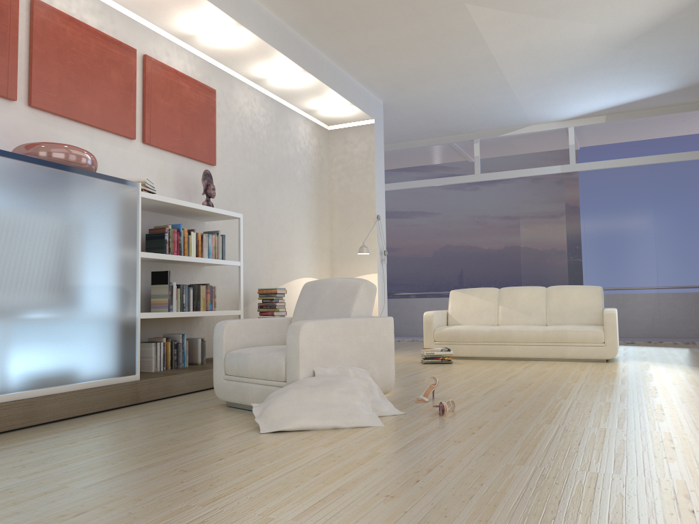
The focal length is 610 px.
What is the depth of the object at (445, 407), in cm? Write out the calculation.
Edge pixels: (438, 409), (455, 406)
True span ~ 10.3 cm
Span in the image = sqrt((455 - 438)**2 + (409 - 406)**2) = 17 px
Depth = focal length * true span / span in the image = 610 * 10.3 / 17 = 369.6 cm
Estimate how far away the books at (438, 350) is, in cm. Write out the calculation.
Edge pixels: (421, 351), (450, 350)
True span ~ 33.0 cm
Span in the image = sqrt((450 - 421)**2 + (351 - 350)**2) = 29 px
Depth = focal length * true span / span in the image = 610 * 33.0 / 29 = 694.1 cm
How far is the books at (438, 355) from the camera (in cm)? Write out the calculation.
Edge pixels: (421, 355), (452, 354)
True span ~ 34.9 cm
Span in the image = sqrt((452 - 421)**2 + (355 - 354)**2) = 31 px
Depth = focal length * true span / span in the image = 610 * 34.9 / 31 = 686.7 cm
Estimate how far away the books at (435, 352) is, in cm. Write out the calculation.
Edge pixels: (420, 352), (452, 352)
True span ~ 35.8 cm
Span in the image = 452 - 420 = 32 px
Depth = focal length * true span / span in the image = 610 * 35.8 / 32 = 682.4 cm
